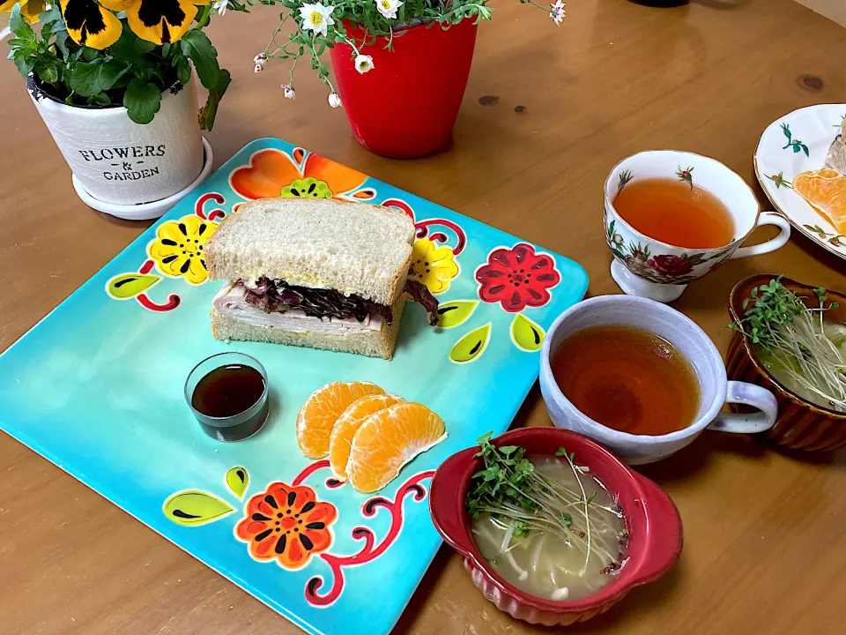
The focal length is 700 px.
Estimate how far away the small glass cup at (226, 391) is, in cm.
38.2
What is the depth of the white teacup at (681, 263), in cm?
41.7
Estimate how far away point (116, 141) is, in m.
0.440
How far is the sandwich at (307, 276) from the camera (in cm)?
42.1
